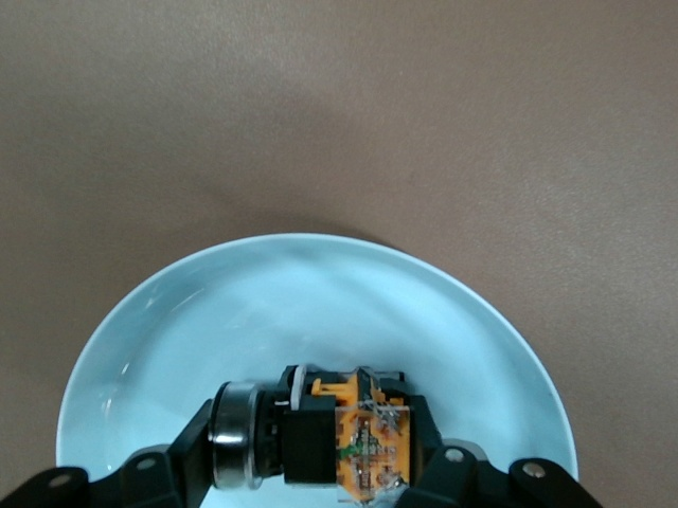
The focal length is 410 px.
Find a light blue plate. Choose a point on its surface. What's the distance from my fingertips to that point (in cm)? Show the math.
Where the fingertips would meet: pixel (316, 413), depth ≈ 16.4 cm
Light blue plate: pixel (248, 307), depth ≈ 15.2 cm
Ahead = object depth - fingertip depth = 15.2 - 16.4 = -1.2 cm
Right of the fingertips ≈ -2.4 cm
Down from the fingertips ≈ -4.4 cm
Total distance = sqrt(ahead^2 + right^2 + down^2) = sqrt((-1.2)^2 + (-2.4)^2 + (-4.4)^2) = 5.2 cm
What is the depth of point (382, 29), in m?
0.133
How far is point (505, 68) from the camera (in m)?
0.132
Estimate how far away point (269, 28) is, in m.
0.136
